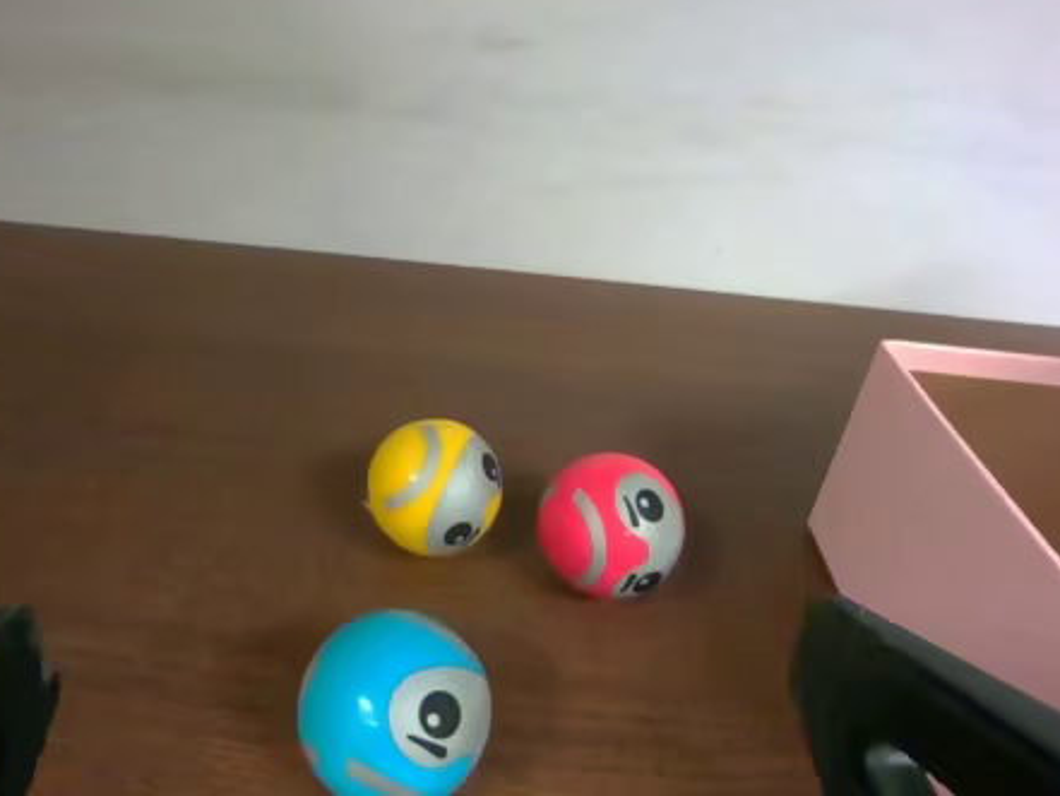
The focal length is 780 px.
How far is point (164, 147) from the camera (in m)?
0.637
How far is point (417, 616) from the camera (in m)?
0.245
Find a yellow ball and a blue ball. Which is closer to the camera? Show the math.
Yellow ball: at (436, 472), depth ≈ 32.1 cm
Blue ball: at (392, 688), depth ≈ 22.1 cm
Depths: 22.1 < 32.1
Answer: blue ball
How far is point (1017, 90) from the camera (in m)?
0.535
